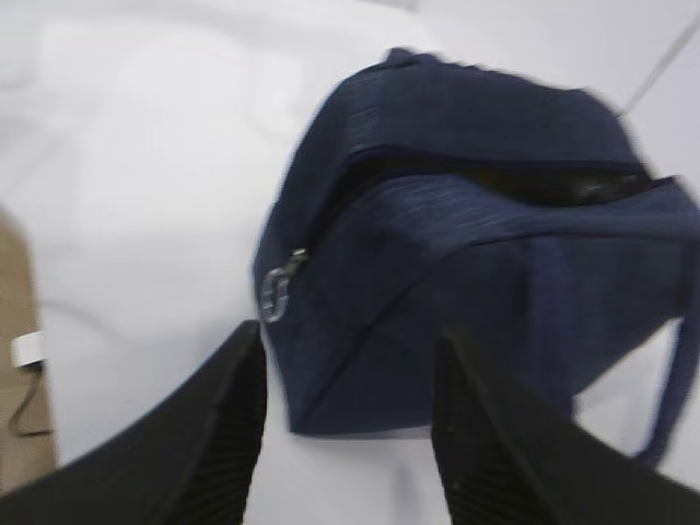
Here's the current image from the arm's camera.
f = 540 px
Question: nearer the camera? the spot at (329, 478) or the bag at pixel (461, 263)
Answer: The bag at pixel (461, 263)

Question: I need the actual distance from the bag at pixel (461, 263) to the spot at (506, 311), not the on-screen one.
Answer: Roughly 32 mm

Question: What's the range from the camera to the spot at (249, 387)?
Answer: Roughly 97 mm

